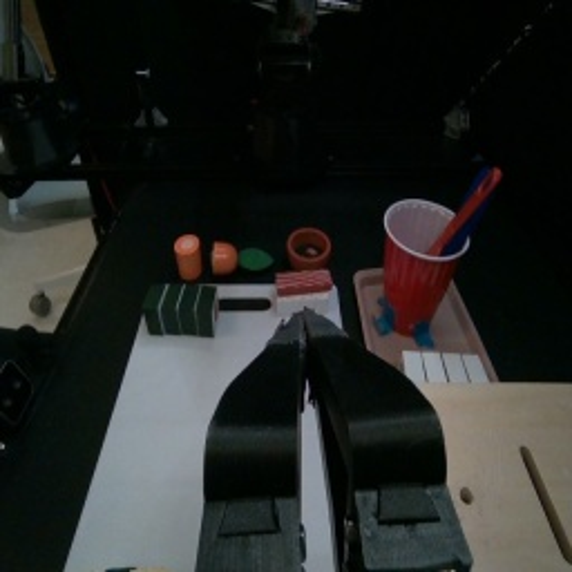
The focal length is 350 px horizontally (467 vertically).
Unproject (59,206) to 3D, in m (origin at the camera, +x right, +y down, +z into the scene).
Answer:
(-0.804, -0.216, 1.237)

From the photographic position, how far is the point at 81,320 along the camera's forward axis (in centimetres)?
52.1

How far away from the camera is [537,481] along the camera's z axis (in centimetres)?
25.7

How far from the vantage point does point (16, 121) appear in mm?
732

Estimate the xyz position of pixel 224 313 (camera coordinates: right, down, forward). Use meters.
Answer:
(-0.092, 0.030, 0.532)

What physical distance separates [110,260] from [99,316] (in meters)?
0.116

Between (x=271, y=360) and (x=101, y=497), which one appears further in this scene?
(x=101, y=497)

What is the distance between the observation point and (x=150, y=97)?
928 millimetres

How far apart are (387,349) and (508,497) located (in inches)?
9.70

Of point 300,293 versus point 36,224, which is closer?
point 300,293

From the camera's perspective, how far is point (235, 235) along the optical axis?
66.5 centimetres

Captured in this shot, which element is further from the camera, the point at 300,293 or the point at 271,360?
the point at 300,293

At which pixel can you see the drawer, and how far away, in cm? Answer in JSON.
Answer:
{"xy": [519, 470], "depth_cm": 25.9}

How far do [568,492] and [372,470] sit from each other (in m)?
0.270

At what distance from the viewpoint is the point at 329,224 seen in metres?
0.693

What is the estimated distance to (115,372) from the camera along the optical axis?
46.3cm

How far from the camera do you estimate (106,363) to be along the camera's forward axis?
47.1 centimetres

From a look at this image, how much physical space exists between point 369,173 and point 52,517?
0.724 metres
